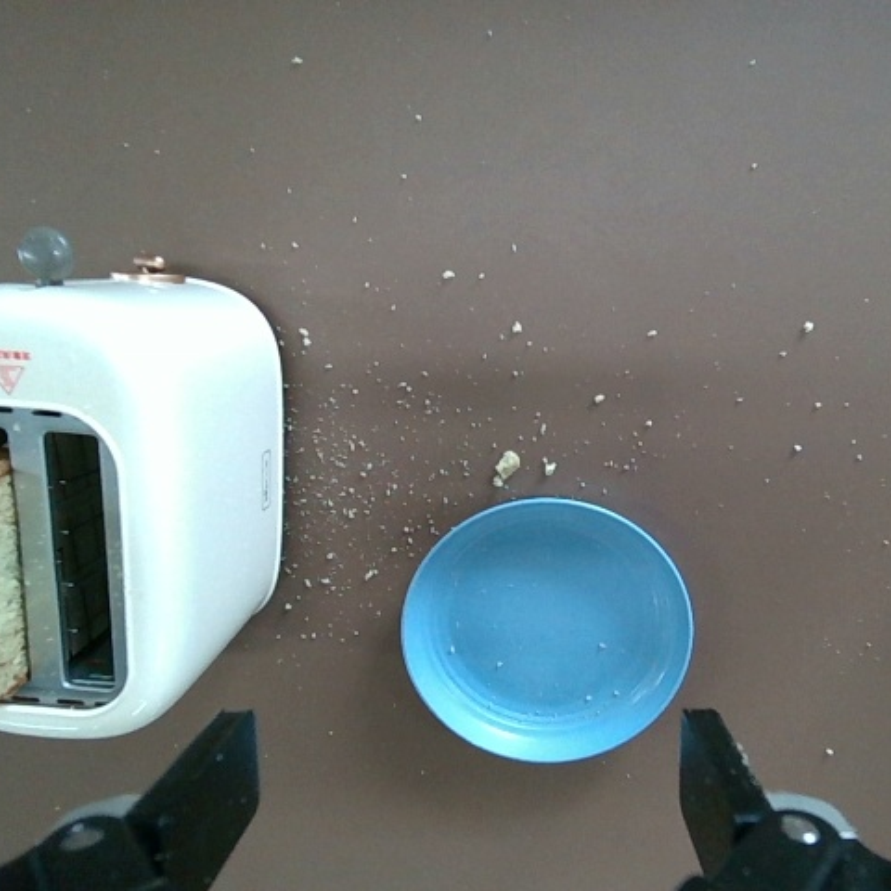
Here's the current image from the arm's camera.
Query: What's the move from fingertips to the toaster, per gripper axis, in millimetres? Answer in JSON. Count right and down and forward as positive.
Result: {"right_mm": -159, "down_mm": -77, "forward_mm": 155}
Query: Estimate how much forward motion is left before the fingertips draw level with the blue plate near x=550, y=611. (Unit: millimetres) Answer in JSON.
Result: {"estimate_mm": 334}
Query: Would lining up on the blue plate mean heading right? Answer in JSON.
Result: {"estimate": true}
